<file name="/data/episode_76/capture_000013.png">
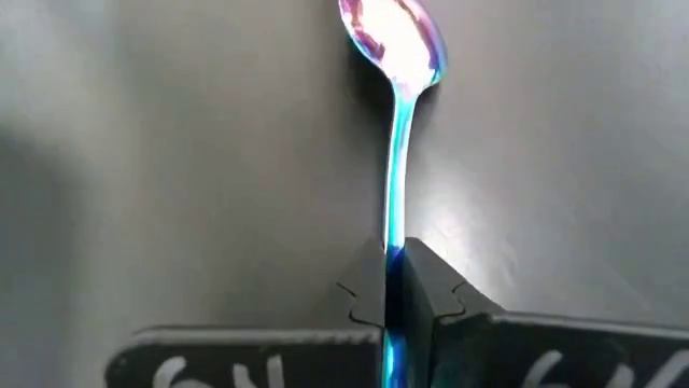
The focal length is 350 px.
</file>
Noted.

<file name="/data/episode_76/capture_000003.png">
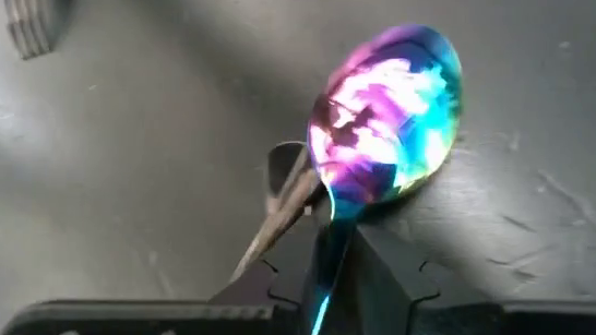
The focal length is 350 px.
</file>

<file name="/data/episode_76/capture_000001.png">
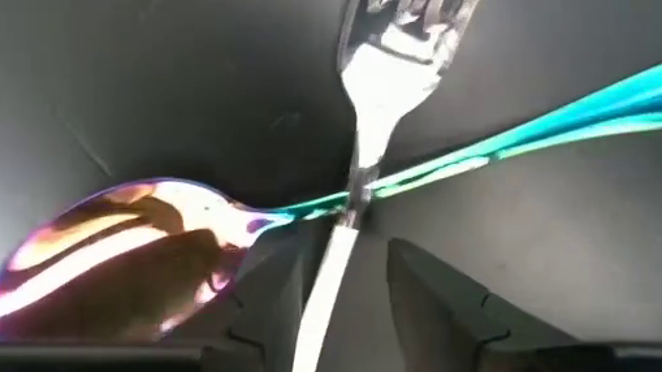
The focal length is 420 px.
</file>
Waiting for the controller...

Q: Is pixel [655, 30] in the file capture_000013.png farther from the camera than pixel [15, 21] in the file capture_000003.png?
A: no
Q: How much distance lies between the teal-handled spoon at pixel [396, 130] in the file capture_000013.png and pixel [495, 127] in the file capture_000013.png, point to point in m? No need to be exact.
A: 0.04 m
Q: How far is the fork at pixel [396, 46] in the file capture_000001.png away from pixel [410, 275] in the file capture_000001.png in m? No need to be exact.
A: 0.05 m
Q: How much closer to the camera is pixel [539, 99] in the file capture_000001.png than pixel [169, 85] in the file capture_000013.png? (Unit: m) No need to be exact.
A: 0.02 m
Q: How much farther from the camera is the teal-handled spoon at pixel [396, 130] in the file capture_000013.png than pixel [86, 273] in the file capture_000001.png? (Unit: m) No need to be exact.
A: 0.02 m
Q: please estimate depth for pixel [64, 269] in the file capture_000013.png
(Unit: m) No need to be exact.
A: 0.12 m
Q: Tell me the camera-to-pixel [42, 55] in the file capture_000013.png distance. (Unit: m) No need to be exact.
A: 0.15 m
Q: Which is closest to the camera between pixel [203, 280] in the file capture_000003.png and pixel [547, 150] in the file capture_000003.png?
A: pixel [547, 150] in the file capture_000003.png
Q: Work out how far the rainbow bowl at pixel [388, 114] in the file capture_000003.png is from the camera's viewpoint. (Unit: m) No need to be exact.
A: 0.10 m
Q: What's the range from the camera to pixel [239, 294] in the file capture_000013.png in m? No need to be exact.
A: 0.11 m
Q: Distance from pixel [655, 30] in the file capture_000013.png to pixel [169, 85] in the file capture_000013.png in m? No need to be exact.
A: 0.19 m
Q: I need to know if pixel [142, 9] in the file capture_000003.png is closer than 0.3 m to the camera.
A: yes
